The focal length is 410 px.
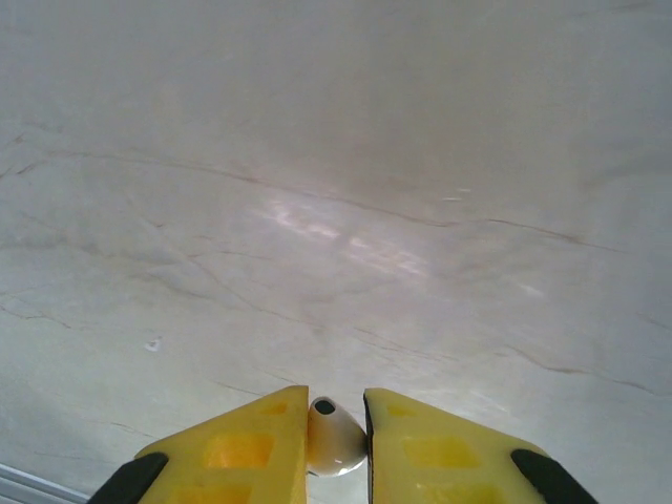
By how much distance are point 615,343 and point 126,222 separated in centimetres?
16.9

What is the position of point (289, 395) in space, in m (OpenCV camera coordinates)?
(-0.008, 0.029, 0.084)

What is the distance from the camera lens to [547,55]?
0.095m

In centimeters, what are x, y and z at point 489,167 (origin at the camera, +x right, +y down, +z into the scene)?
(4.3, -2.3, 11.1)

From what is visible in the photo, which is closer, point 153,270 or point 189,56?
point 189,56

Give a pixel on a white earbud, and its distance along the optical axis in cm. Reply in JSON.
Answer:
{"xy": [336, 441], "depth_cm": 8.7}

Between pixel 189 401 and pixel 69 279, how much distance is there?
75mm

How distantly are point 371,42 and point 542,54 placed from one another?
4.0 centimetres

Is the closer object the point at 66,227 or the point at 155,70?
the point at 155,70

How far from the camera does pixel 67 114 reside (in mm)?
122

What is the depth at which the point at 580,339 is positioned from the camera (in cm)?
13.6

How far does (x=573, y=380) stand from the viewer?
0.481 ft

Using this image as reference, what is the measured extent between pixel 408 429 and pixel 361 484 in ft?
0.525

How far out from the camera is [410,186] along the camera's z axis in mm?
117

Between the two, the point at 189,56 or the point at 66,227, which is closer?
the point at 189,56

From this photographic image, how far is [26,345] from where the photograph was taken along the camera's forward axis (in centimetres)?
18.7

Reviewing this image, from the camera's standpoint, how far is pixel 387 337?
0.490 feet

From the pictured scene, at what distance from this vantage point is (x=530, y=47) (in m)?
0.095
